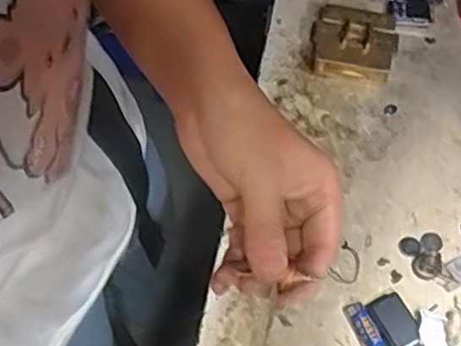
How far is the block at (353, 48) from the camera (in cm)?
67.6
